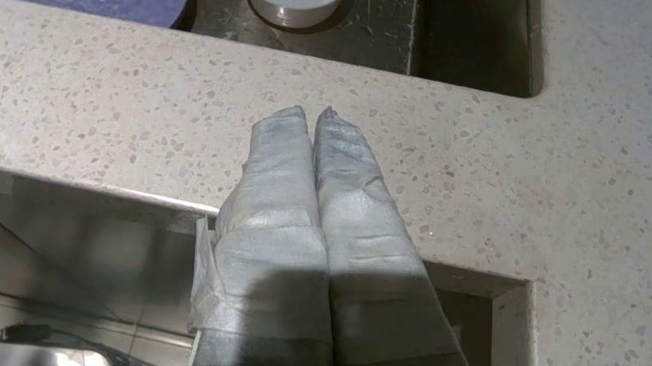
The distance between the camera and the spot at pixel (x=63, y=129) comes out to 10 inches.
For the spot at pixel (x=85, y=37) versus the spot at pixel (x=144, y=8), the deeper object is the spot at pixel (x=144, y=8).
The picture puts the spot at pixel (x=247, y=64) at a depth of 11 inches.
The distance from the camera to the spot at pixel (x=589, y=323) is 10 inches.
The camera is separated from the spot at pixel (x=219, y=118) by 10 inches.
In this image, the depth of the spot at pixel (x=191, y=188) is roughly 9 inches.
The estimated distance from the spot at pixel (x=247, y=64) to the spot at pixel (x=63, y=129) is 4 inches.
